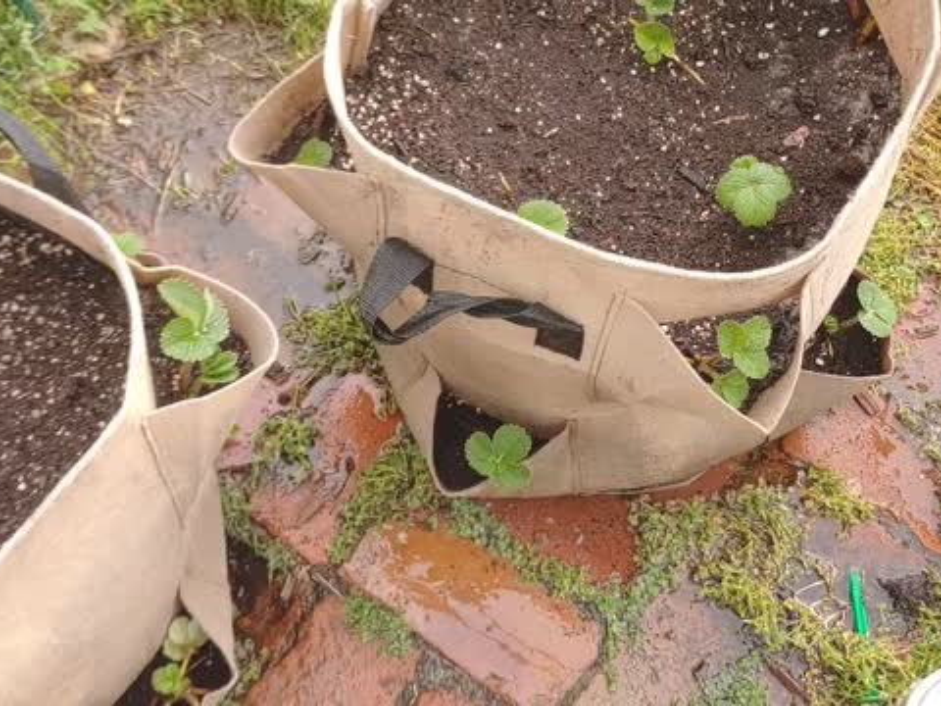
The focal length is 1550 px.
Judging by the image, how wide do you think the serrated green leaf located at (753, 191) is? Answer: Approx. 5.0cm
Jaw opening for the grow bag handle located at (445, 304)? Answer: Approx. 2.8cm
